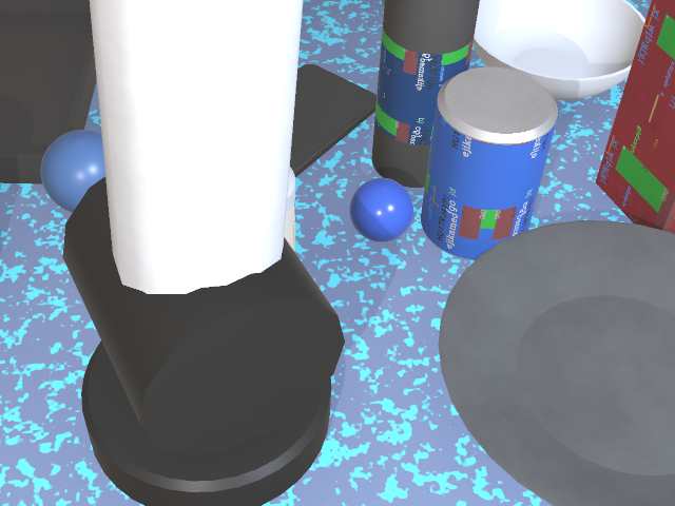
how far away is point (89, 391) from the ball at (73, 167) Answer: around 16.9 centimeters
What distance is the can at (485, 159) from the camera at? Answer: around 58.8 centimeters
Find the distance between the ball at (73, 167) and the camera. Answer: around 63.2 centimeters
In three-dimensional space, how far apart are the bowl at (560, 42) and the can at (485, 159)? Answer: around 28.6 centimeters
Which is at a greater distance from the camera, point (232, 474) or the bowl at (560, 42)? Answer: the bowl at (560, 42)
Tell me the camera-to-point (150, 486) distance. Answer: around 50.1 centimeters
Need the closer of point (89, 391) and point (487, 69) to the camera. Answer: point (89, 391)
